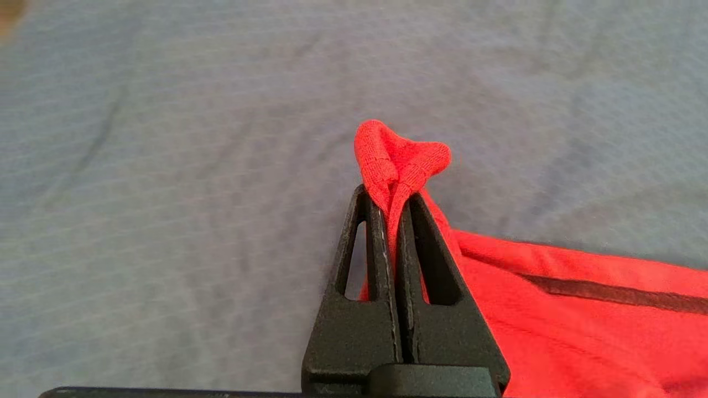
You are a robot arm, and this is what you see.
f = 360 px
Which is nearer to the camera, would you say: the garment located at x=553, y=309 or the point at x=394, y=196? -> the point at x=394, y=196
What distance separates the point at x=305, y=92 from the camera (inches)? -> 6.8 in
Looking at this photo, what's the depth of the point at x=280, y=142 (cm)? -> 16.5 cm
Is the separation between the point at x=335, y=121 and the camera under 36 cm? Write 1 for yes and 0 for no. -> 1
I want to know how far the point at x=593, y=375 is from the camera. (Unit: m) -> 0.140 m
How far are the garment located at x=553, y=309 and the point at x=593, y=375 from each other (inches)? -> 1.1 in
